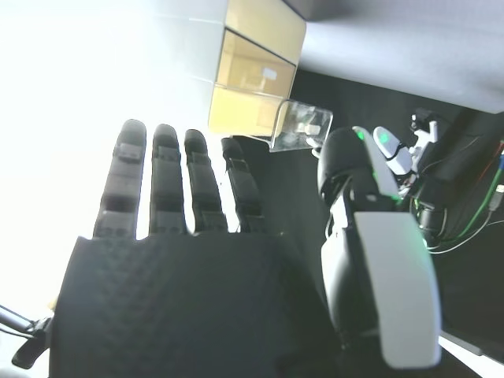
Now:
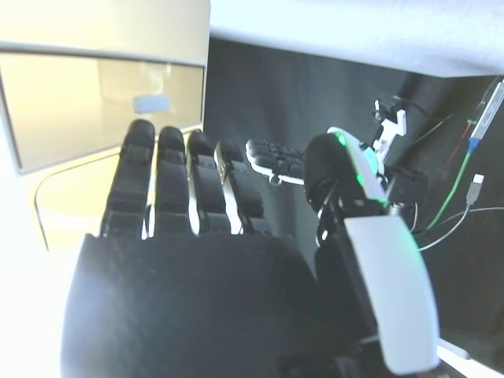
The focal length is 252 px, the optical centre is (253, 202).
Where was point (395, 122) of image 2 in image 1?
[428, 131]
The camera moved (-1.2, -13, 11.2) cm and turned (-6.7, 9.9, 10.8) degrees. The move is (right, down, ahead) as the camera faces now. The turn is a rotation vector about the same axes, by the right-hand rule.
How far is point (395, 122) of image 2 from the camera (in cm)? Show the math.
In image 1: (428, 131)
Lens distortion: too large to triangulate
Estimated depth ≈ 43.6 cm
